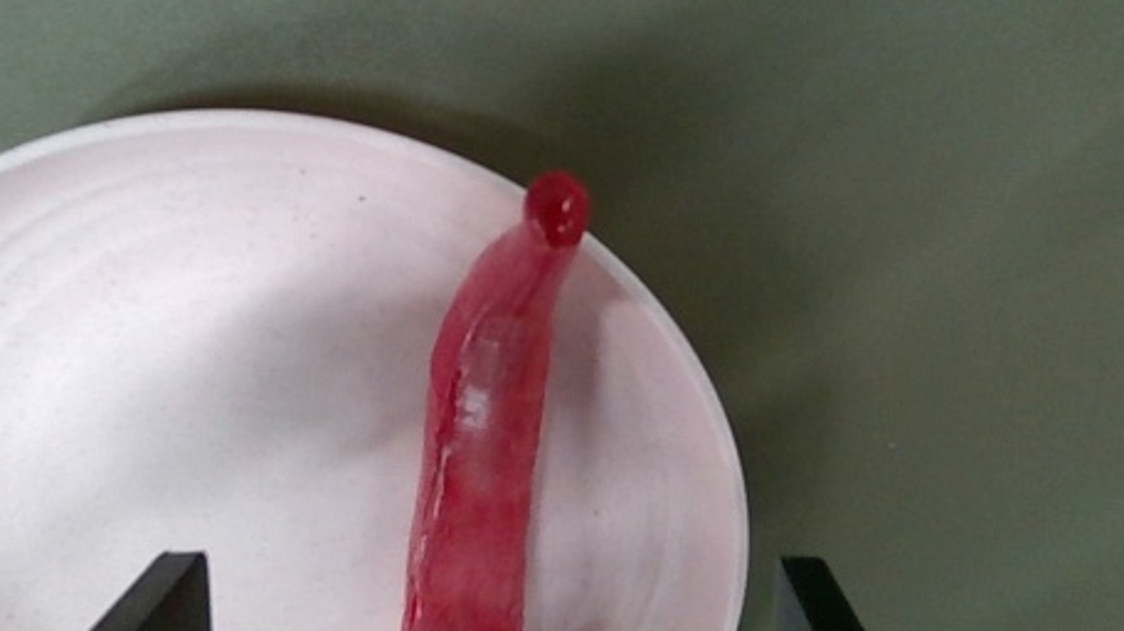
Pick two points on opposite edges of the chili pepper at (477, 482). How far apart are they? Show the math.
Real span ≈ 2.3 cm
Opposite edges: (422, 475), (535, 490)
Apparent span = √((535 - 422)² + (490 - 475)²) = 114 px
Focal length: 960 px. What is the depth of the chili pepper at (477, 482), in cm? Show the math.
Distance from the camera = focal length · real span / apparent span = 960 · 2.3 / 114 = 19.4 cm
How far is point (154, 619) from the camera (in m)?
0.129
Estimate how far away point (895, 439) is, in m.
0.221
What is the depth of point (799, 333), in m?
0.212
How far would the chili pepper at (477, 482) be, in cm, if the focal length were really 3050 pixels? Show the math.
Distance from the camera = focal length · real span / apparent span = 3050 · 2.3 / 114 = 61.5 cm
